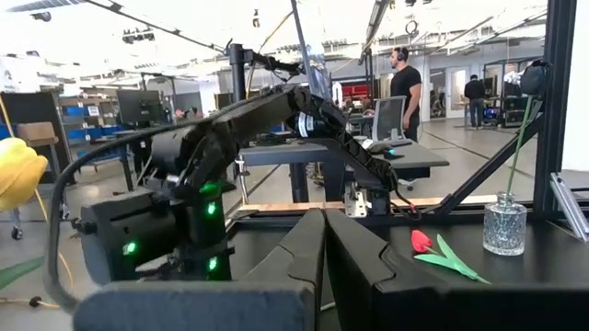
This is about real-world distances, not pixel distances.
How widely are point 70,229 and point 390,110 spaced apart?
3.715 m

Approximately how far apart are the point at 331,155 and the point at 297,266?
1021mm

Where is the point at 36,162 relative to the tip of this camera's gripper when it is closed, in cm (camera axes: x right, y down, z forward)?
(-19.5, -2.3, 9.9)

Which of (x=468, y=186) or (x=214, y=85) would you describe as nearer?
(x=468, y=186)

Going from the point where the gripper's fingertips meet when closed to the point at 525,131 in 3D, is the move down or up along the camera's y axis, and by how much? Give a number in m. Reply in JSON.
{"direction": "up", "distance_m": 0.098}

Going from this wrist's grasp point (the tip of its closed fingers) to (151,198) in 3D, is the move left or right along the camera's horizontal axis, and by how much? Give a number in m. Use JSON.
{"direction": "left", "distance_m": 0.144}

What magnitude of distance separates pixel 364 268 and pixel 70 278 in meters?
2.866

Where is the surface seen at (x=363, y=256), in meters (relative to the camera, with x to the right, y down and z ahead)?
(0.015, 0.020, 0.069)

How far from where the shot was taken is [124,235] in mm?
245

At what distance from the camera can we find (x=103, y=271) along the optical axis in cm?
24.2

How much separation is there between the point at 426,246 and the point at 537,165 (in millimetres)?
340

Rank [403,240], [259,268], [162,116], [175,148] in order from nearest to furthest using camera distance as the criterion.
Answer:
[259,268] → [175,148] → [403,240] → [162,116]

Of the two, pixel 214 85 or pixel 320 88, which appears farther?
pixel 214 85

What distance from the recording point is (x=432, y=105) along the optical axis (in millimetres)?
5142

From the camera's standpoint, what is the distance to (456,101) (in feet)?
16.608

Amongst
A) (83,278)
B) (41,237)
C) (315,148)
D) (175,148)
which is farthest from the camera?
(41,237)

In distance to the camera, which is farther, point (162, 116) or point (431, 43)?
point (431, 43)

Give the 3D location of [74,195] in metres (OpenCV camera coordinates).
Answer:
(-3.194, 0.389, 4.227)

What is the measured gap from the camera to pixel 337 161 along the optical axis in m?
1.086

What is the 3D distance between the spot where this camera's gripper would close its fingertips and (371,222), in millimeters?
636

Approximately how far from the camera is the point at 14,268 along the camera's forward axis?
2.414 metres

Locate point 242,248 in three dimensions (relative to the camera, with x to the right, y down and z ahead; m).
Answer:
(-0.119, 0.175, 0.650)

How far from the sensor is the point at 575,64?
1.935 ft

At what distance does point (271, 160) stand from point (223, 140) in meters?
0.800

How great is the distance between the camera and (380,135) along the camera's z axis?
332.6cm

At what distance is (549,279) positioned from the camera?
0.453m

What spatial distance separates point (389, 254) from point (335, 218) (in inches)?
1.07
